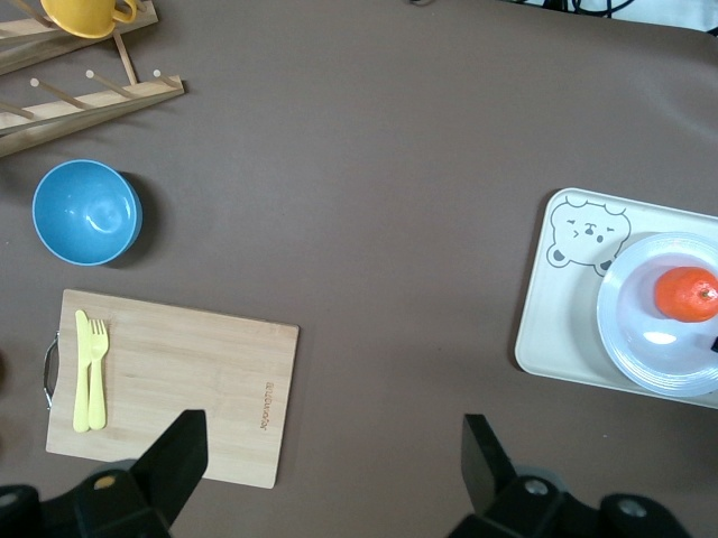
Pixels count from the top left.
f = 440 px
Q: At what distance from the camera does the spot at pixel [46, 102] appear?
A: Around 59.4 cm.
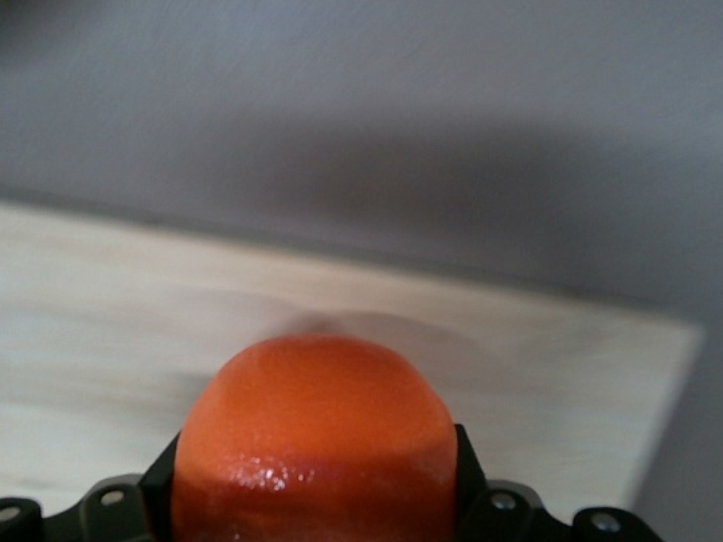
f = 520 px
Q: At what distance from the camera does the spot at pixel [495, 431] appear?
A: Around 18.8 cm.
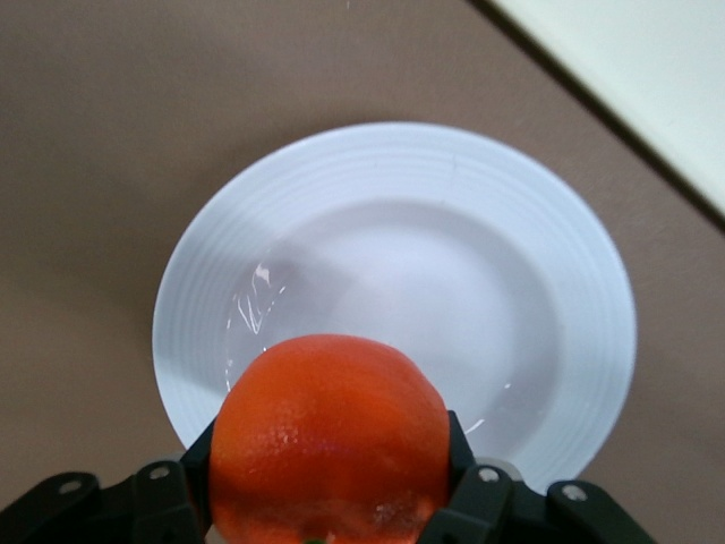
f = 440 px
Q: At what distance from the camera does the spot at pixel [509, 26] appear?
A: Around 18.3 cm.
